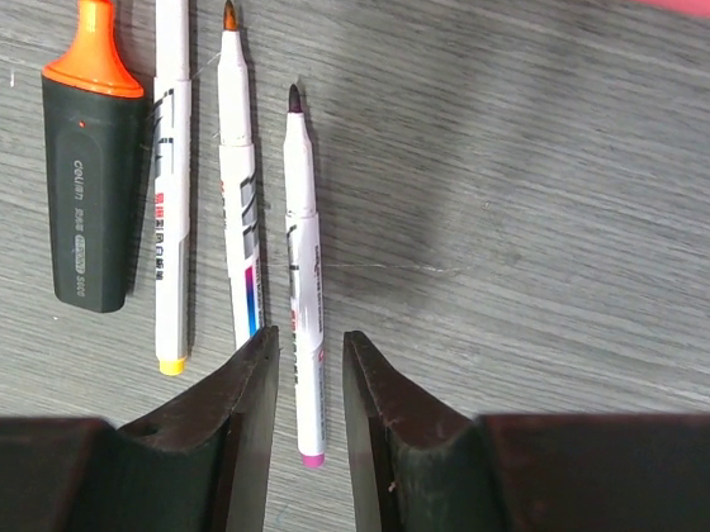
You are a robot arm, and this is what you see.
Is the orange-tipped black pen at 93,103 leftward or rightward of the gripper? Left
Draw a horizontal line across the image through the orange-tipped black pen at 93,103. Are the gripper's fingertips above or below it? Below
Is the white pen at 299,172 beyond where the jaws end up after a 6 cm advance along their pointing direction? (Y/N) N
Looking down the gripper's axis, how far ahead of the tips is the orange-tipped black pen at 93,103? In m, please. 0.038 m
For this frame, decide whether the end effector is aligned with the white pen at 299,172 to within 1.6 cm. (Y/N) N
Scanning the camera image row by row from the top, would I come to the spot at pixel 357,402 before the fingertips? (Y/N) N
